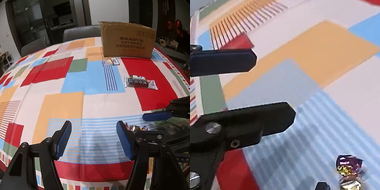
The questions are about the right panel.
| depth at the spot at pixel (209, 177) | 0.081 m. |
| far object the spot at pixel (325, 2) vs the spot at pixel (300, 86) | The spot at pixel (325, 2). |
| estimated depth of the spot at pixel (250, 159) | 0.205 m. |
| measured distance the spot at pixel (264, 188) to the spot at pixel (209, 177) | 0.106 m. |
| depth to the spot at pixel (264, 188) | 0.176 m. |
